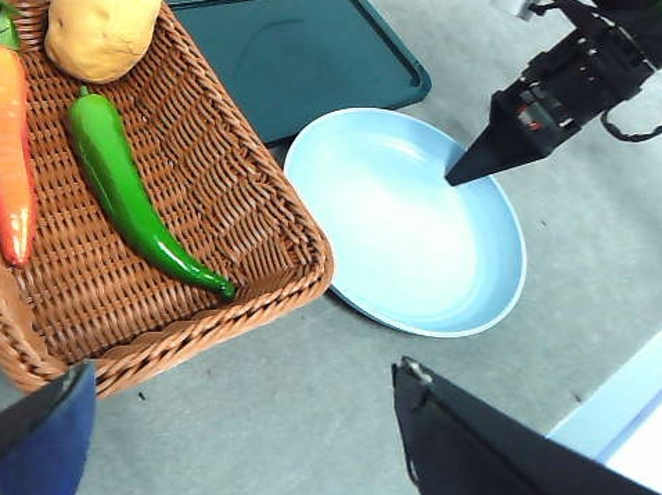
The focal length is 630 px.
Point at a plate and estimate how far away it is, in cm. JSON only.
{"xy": [402, 224], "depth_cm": 49.0}
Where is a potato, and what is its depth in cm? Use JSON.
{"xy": [103, 11], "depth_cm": 39.1}
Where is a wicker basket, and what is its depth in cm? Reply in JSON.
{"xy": [195, 331], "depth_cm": 31.7}
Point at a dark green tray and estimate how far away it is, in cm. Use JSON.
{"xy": [292, 47], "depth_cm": 56.0}
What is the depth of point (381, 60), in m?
0.593
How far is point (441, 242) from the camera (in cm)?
49.4
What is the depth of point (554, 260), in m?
0.532
